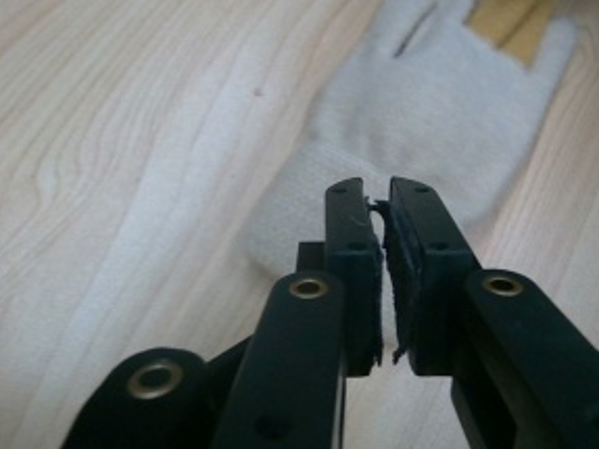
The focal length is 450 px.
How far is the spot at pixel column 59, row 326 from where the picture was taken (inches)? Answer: 6.5 inches
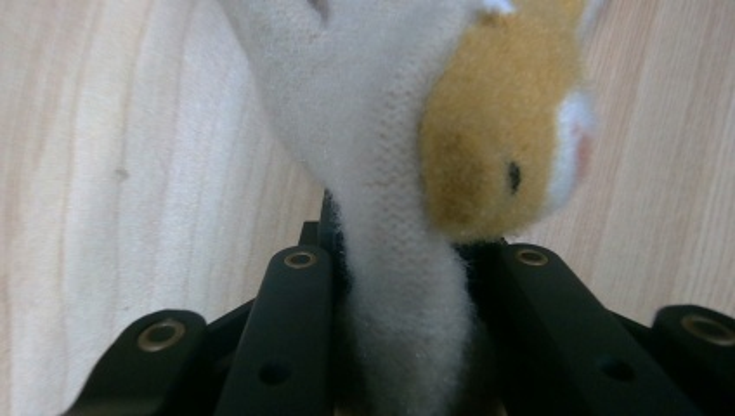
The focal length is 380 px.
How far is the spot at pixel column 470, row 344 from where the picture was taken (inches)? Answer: 2.9 inches
